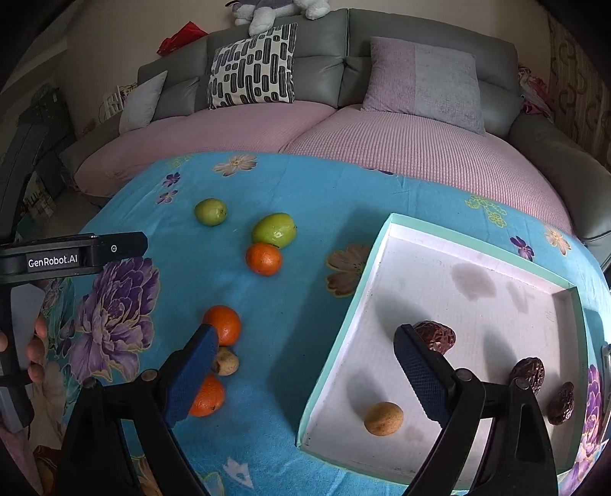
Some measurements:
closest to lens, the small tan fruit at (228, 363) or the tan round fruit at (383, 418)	The tan round fruit
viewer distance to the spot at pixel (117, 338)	18.7 centimeters
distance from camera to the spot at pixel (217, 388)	14.7 centimeters
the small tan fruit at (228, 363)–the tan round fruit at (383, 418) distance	11.9 centimeters
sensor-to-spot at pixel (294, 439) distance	13.4 centimeters
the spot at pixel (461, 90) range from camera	44.1 centimeters
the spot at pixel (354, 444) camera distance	12.6 centimeters
